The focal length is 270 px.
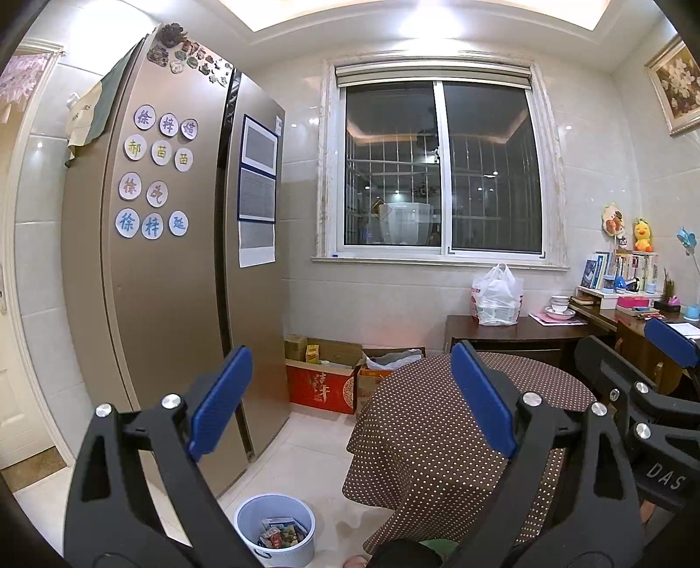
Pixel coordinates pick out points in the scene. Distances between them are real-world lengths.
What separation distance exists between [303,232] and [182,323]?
107.9 cm

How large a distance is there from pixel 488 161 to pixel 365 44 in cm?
122.0

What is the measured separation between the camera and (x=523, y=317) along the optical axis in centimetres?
130.7

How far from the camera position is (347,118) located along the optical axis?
1.648 m

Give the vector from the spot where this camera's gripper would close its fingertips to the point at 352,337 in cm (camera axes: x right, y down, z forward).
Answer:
(-0.1, 37.7, 151.3)

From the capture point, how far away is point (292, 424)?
4.406ft

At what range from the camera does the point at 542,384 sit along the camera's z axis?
514 mm

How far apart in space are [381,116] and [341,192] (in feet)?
1.943

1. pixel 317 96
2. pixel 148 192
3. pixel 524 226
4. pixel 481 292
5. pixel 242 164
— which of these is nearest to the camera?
pixel 148 192

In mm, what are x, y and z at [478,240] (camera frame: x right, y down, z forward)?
(757, -185, 1497)

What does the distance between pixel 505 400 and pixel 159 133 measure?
862 mm

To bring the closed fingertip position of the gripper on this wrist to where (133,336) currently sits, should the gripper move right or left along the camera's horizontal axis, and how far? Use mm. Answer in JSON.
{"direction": "left", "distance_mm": 571}

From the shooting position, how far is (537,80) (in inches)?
44.36

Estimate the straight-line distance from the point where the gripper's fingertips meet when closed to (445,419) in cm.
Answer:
44.8

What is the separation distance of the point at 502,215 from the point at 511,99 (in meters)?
0.838

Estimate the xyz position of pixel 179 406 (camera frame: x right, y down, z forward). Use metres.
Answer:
(-0.056, 0.044, 0.066)

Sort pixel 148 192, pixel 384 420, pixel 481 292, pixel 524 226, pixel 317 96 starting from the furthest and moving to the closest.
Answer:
pixel 317 96 > pixel 524 226 > pixel 481 292 > pixel 148 192 > pixel 384 420

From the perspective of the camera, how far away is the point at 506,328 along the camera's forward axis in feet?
3.793

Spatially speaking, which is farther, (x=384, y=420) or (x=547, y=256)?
(x=547, y=256)

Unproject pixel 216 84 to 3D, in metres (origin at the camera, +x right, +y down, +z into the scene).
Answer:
(-0.485, -0.666, 0.697)

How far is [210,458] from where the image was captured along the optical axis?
73.0cm

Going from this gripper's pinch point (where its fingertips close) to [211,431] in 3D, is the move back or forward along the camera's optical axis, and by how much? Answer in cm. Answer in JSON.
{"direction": "back", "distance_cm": 6.0}

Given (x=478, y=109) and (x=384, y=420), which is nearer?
(x=384, y=420)

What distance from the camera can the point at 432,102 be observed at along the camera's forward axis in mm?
1476

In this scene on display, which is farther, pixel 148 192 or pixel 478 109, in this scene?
pixel 478 109

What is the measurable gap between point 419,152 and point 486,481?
5.507 ft

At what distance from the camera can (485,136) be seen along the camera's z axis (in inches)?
55.40
